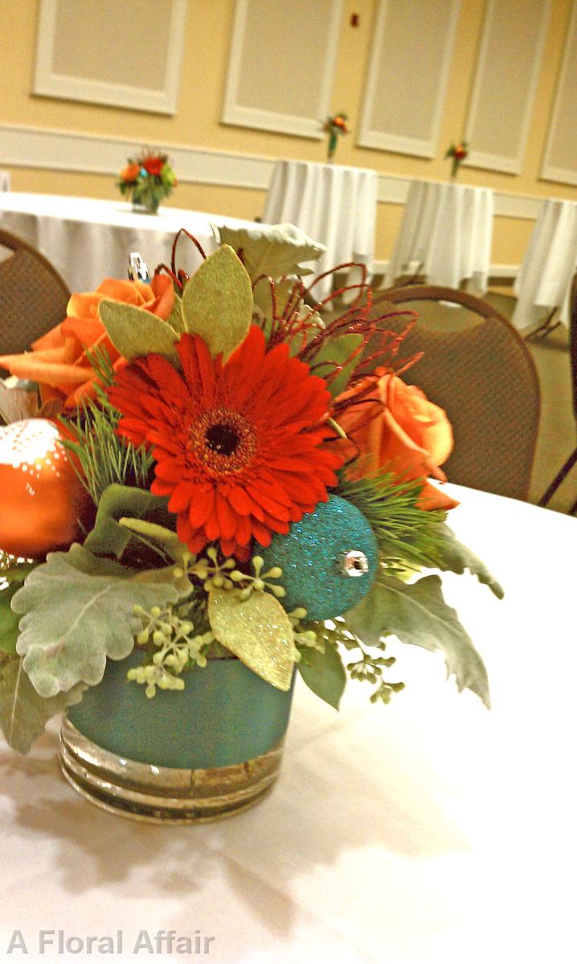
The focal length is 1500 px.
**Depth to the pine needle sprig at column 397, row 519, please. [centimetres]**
The pine needle sprig at column 397, row 519 sits about 82.1 centimetres away.

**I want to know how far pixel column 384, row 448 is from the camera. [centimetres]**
I'd estimate 81.6 centimetres.

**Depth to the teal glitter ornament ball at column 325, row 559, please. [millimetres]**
Somewhere near 773 millimetres.

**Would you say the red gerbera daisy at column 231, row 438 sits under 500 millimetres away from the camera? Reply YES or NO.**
NO.

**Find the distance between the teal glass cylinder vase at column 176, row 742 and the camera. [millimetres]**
796 millimetres.

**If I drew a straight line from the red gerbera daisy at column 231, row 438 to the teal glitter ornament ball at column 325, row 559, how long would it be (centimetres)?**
~7.9 centimetres

